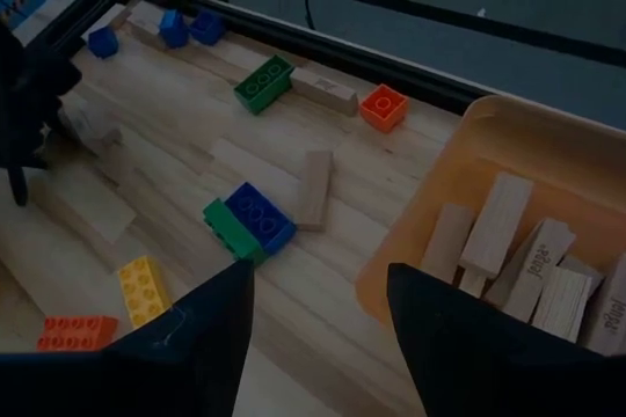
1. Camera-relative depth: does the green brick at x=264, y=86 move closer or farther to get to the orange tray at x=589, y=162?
Closer
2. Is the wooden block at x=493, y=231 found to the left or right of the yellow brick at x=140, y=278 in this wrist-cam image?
Right
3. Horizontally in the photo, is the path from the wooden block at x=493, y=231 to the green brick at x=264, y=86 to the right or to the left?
Left
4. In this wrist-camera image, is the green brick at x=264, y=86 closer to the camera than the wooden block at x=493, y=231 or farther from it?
Farther
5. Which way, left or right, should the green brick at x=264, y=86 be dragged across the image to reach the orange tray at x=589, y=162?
Right
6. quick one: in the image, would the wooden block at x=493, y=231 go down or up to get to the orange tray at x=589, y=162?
Up
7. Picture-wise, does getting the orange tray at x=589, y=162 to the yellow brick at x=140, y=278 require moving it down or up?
Down
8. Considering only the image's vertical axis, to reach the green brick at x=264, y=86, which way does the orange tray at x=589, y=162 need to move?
Up
